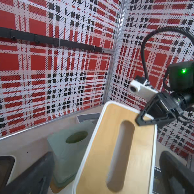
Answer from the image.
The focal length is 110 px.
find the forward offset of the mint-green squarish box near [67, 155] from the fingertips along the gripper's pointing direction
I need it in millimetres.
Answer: 139
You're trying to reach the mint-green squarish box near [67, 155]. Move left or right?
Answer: left
